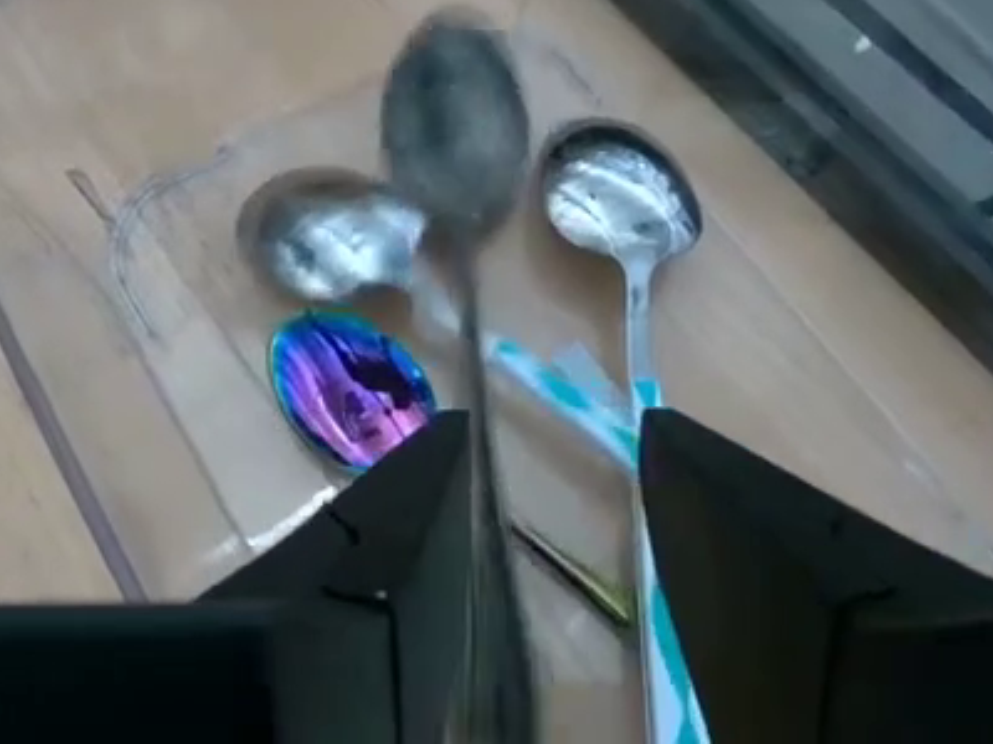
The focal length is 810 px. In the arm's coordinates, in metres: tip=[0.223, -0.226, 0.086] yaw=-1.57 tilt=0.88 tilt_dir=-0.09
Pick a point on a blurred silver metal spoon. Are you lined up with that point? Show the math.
Blurred silver metal spoon: pixel (453, 88)
Spot straight below the gripper: (488, 554)
Error right in the image: about -0.011 m
Error up in the image: about 0.122 m
Image right, in the arm's axes = (cos(yaw), sin(yaw)) = (cos(-1.57), sin(-1.57)) = (0.001, -1.000)
Image up, in the arm's axes = (-sin(yaw), cos(yaw)) = (1.000, 0.001)
Move = error right * image right + error up * image up = -0.011 * (0.001, -1.000) + 0.122 * (1.000, 0.001) = (0.122, 0.011) m
Goal = tip + move = (0.223, -0.226) + (0.122, 0.011) = (0.345, -0.215) m
Distance to move = sqrt(0.122^2 + 0.011^2) = 0.122 m
Lined up (within 0.02 m)? 0.122 >= 0.02, so no
